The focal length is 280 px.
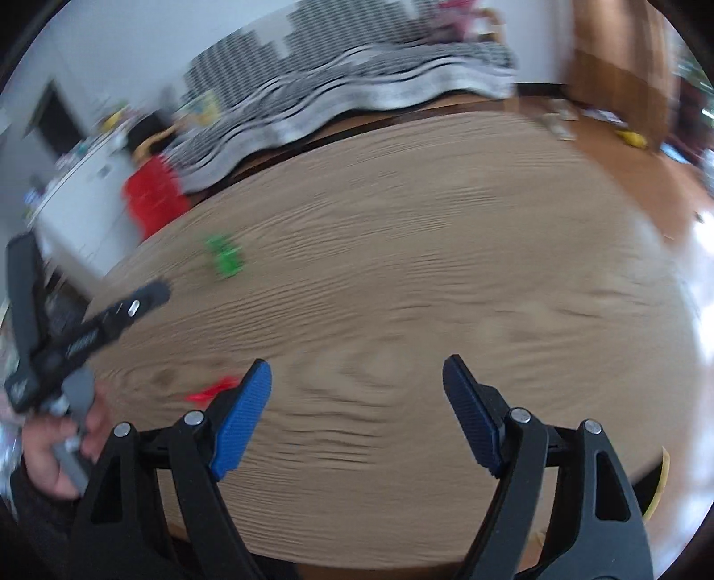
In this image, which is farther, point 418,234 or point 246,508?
point 418,234

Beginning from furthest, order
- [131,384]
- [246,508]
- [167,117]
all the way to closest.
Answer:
1. [167,117]
2. [131,384]
3. [246,508]

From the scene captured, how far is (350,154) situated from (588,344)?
37.0 cm

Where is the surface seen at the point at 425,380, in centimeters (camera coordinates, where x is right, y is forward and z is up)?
(4.4, 17.0, -5.8)

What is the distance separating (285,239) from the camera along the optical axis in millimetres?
297

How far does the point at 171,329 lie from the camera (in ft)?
0.934

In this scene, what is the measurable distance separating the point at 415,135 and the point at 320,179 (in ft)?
0.504

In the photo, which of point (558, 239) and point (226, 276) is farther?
point (226, 276)

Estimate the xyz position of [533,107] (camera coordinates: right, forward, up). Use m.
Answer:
(1.086, 1.136, 1.144)

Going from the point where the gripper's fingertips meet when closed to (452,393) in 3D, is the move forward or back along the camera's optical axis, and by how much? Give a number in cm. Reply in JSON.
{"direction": "back", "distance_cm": 3.1}

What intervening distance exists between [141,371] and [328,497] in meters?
0.293

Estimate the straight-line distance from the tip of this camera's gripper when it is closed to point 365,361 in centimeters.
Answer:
6.2

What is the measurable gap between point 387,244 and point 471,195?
0.339 ft

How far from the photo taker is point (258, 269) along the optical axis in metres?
0.284

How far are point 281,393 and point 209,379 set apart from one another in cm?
8.8

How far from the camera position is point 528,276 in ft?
0.600

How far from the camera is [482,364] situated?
162 mm

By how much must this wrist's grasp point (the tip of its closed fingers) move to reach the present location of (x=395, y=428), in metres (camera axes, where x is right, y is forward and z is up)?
(0.023, 0.028, -0.050)

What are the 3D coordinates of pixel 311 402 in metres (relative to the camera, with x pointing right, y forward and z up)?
(-0.034, 0.185, -0.079)

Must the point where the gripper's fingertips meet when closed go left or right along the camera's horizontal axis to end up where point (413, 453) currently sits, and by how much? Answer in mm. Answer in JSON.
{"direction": "right", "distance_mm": 33}

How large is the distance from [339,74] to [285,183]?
68.6 cm

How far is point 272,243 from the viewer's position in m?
0.301

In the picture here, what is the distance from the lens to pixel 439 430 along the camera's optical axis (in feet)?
0.488

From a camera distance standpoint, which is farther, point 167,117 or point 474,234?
point 167,117

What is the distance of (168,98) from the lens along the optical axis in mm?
1142

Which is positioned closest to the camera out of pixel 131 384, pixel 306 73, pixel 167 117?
pixel 131 384

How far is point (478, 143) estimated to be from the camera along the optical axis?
29.8 cm
